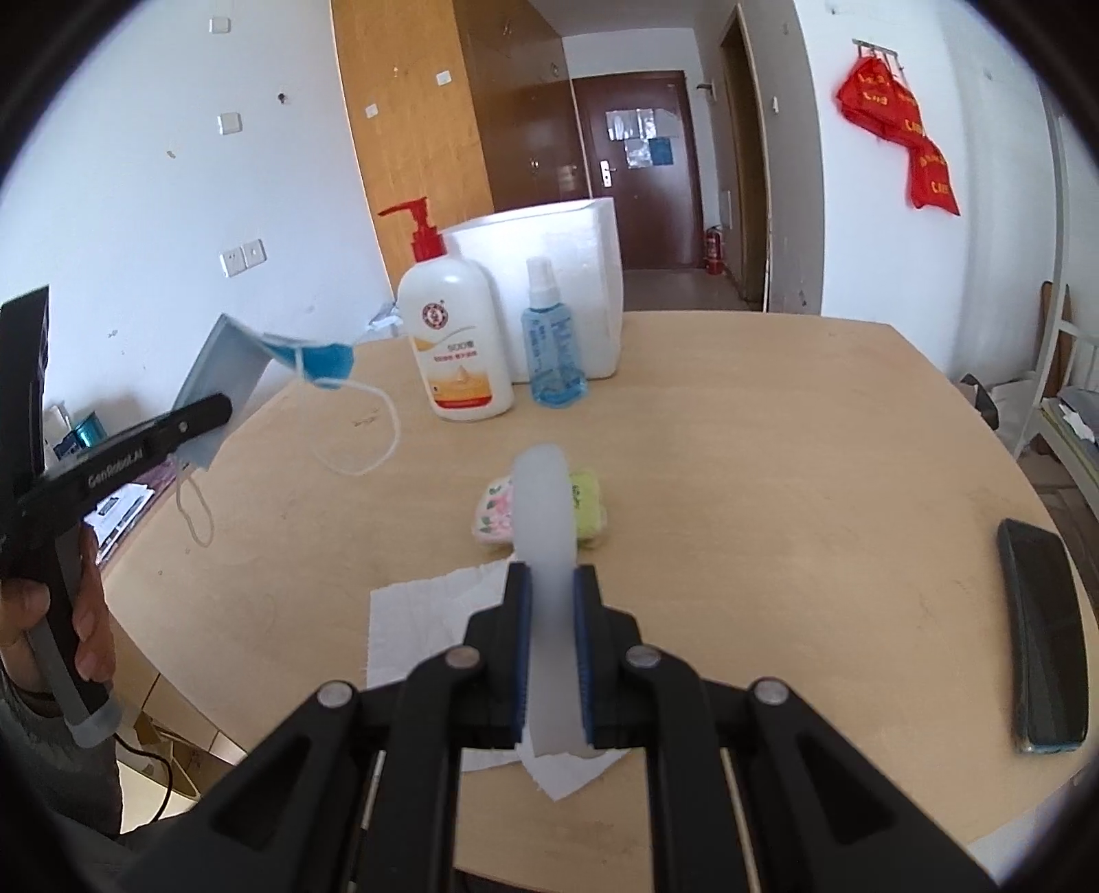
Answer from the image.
Prompt: I'm wondering whether the small blue spray bottle seen at (558, 382) is less wide than 100 mm.
[A] No [B] Yes
Response: B

Prompt: How far off is the white foam box from whoever took this picture?
[A] 307 mm [B] 442 mm
Response: A

Prompt: What depth does the camera see the pump soap bottle seen at (444, 299) at?
[A] 651 mm [B] 301 mm
Response: B

Prompt: Quick one: depth of the small blue spray bottle seen at (558, 382)?
[A] 81 mm [B] 169 mm [C] 353 mm
Response: C

